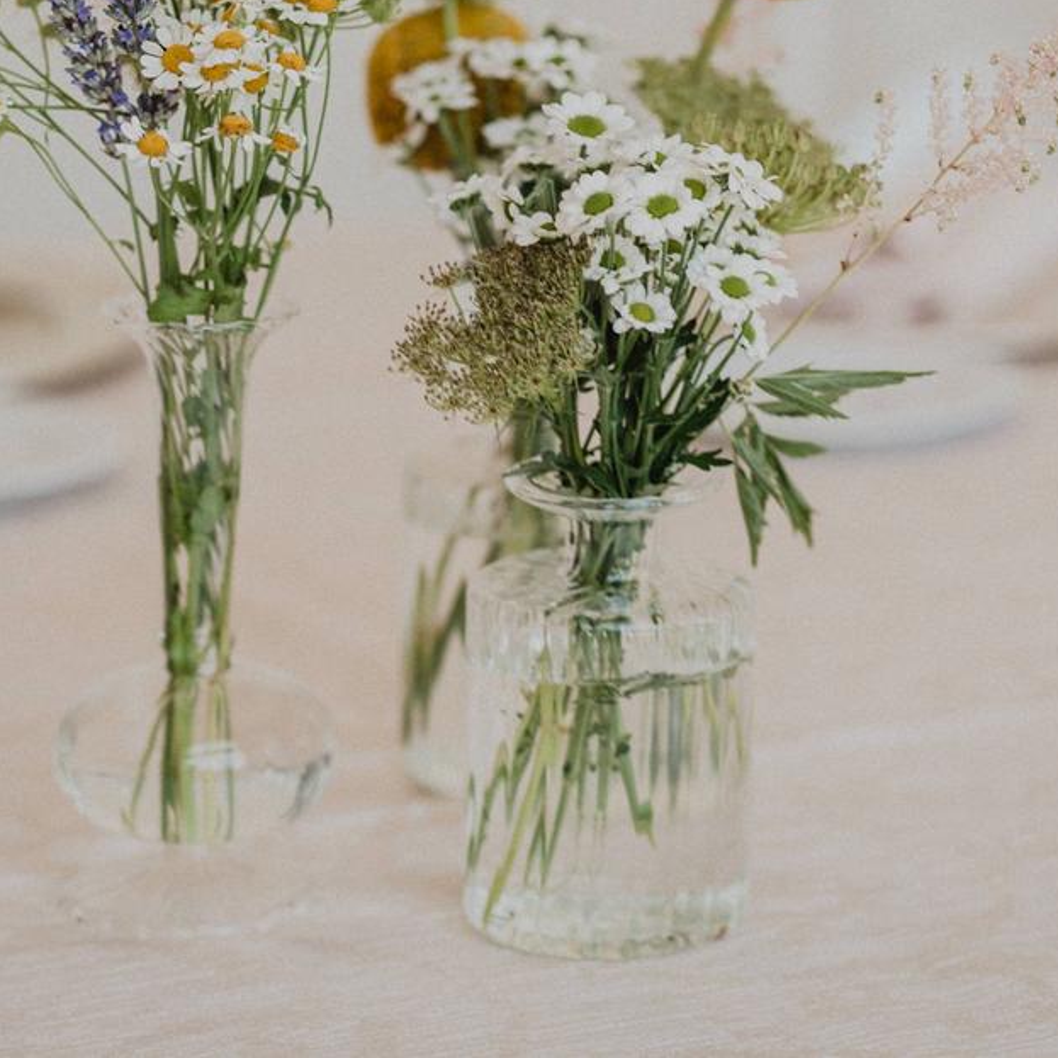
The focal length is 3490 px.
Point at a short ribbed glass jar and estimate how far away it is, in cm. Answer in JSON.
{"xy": [607, 739], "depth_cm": 88.8}
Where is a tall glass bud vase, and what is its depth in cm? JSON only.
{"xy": [196, 698], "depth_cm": 92.1}
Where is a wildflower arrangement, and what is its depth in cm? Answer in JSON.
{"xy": [184, 126], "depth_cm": 86.3}
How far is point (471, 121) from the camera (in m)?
0.967
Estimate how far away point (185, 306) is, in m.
0.880
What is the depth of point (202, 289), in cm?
88.4
